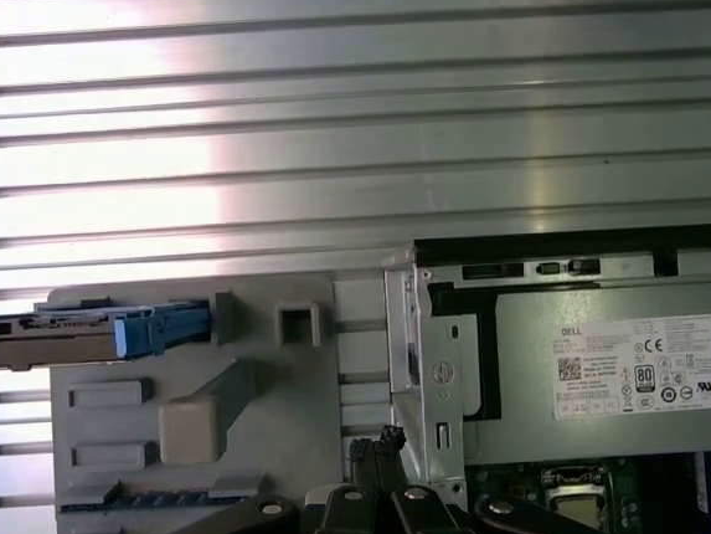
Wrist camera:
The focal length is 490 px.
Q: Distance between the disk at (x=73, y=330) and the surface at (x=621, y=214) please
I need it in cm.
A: 38.0
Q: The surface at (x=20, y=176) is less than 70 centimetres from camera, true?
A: yes
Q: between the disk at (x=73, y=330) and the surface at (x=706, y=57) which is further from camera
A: surface at (x=706, y=57)
